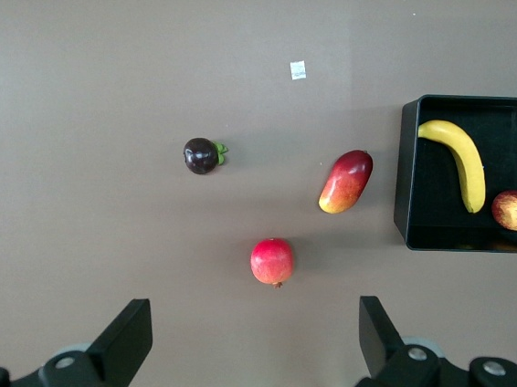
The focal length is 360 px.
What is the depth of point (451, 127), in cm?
58.5
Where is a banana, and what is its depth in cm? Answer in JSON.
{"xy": [444, 131], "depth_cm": 58.5}
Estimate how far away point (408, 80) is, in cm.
61.3
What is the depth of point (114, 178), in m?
0.649
